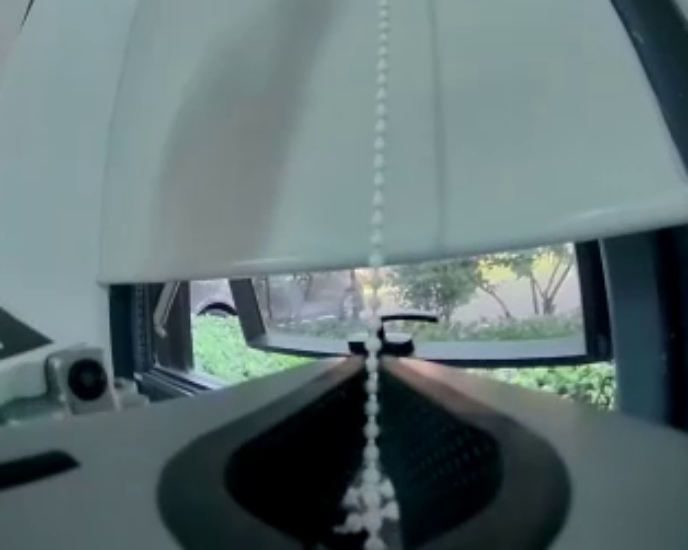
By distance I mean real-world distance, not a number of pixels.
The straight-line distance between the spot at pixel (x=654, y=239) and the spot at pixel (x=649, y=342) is 0.063 m.
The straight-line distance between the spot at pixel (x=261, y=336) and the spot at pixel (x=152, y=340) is 0.238 m.
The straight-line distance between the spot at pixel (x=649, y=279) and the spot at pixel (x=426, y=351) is 0.385 m.
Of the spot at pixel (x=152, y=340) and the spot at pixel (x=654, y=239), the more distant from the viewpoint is the spot at pixel (x=152, y=340).
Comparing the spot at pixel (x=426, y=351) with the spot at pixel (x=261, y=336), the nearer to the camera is the spot at pixel (x=426, y=351).
